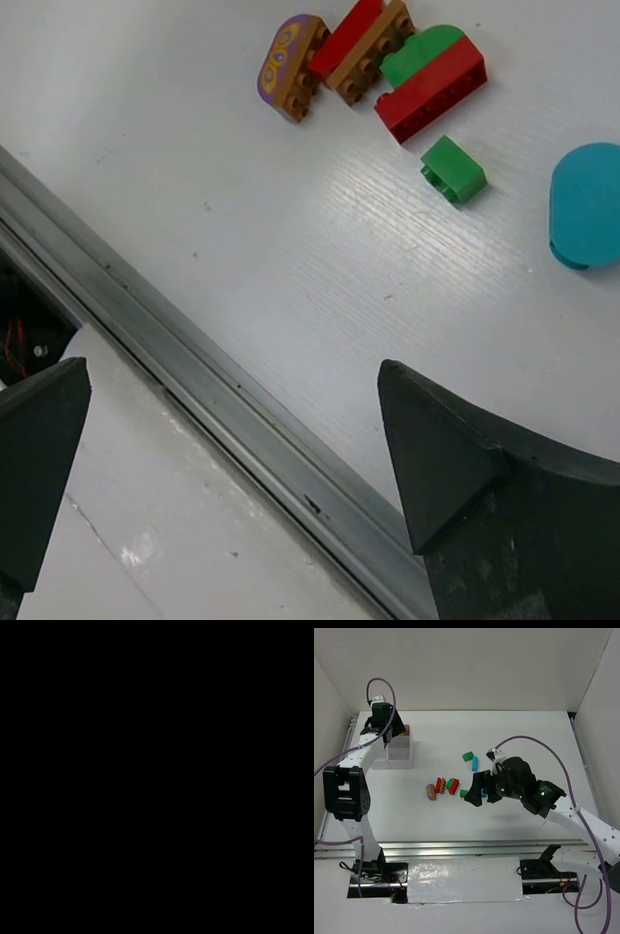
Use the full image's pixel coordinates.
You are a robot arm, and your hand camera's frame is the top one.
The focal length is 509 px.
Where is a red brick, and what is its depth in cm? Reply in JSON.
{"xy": [357, 36], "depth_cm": 32.2}
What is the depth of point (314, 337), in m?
0.362
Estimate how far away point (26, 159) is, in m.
0.525
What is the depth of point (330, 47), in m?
0.330
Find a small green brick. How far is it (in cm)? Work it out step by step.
Position in the image: (453, 172)
Opposite edges: (429, 149), (474, 194)
Apparent size = √((474 - 429)² + (194 - 149)²) = 64 px
Real size ≈ 3.9 cm
Distance from the camera = focal length · real size / apparent size = 509 · 3.9 / 64 = 31.0 cm
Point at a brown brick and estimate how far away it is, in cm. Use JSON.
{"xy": [381, 54], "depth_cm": 32.6}
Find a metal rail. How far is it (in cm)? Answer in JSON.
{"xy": [216, 375], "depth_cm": 41.2}
